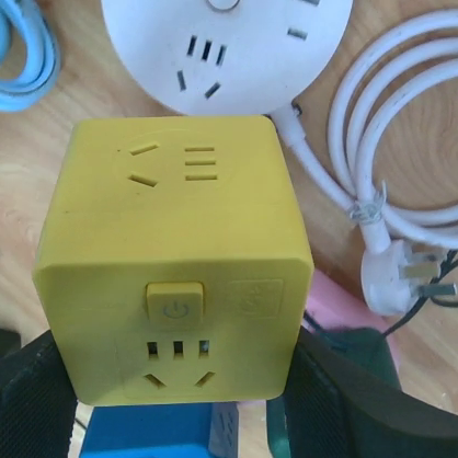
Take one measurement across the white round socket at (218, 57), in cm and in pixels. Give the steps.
Actual size ≈ 8.7 cm
Edge pixels: (119, 57), (330, 57)
Size in pixels = 330 − 119 = 211 px
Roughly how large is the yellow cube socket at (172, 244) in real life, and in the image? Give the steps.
Actual size ≈ 7.9 cm
Edge pixels: (168, 117), (177, 402)
Size in pixels = √((177 − 168)² + (402 − 117)²) = 285 px
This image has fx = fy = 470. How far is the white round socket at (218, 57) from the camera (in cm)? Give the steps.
Depth = focal length × actual size / size in pixels = 470 × 8.7 / 211 = 19.4 cm
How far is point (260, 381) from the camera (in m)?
0.127
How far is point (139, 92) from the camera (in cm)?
23.1
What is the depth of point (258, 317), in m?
0.108
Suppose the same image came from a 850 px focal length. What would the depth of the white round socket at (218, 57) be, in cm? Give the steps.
Depth = focal length × actual size / size in pixels = 850 × 8.7 / 211 = 35.0 cm
